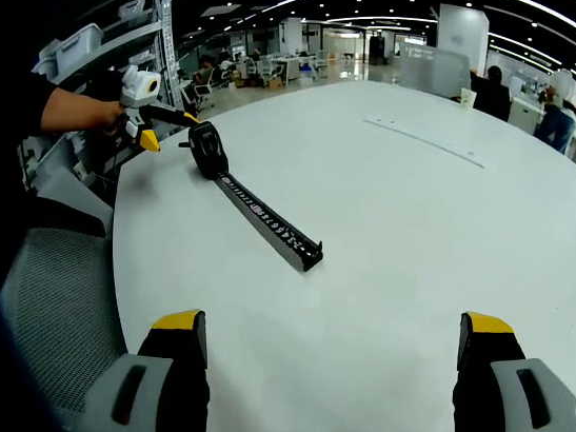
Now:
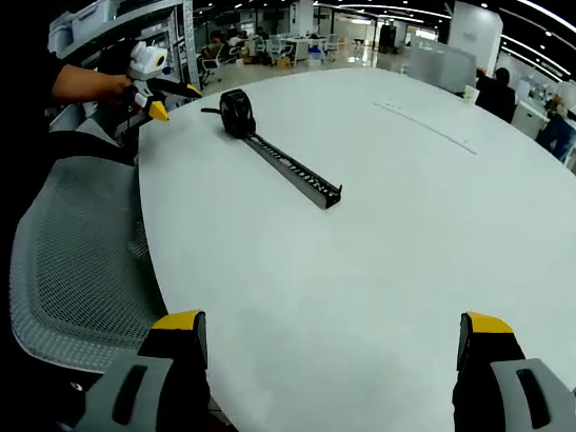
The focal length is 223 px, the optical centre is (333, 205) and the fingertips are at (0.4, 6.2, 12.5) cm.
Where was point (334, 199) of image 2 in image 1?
[314, 260]
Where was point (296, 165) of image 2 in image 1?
[269, 214]
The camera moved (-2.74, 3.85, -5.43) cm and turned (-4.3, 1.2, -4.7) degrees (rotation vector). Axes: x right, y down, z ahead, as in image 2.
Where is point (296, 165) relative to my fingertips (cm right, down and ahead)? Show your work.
Match in image 1: (269, 214)
Lens distortion: small
With the camera's turn undone = (269, 214) rotated by (4.3, -1.2, 4.7) degrees = (264, 192)
Shift in x = 264 - 296 = -32 px
Pixels from centre = 264 - 333 = -69 px
Depth = (focal length * move right - pixels from centre * move ahead) / shift = (223 * (-2.74) - (-69) * (-5.43)) / (-32) = (-611.02 - 374.67) / (-32) = -985.69 / (-32) = 30.8 cm
Right of the camera = (x - centre x) * depth / focal length = (296 - 333) * 30.8 / 223 = -5.1 cm
Down from the camera = (y - centre y) * depth / focal length = (165 - 205) * 30.8 / 223 = -5.5 cm
From the fingertips = (right, down, depth) - fingertips = (-5.1, -5.5, 30.8) - (0.4, 6.2, 12.5) = (-5.5, -11.7, 18.3) cm
Is that point where the fingertips would close? no
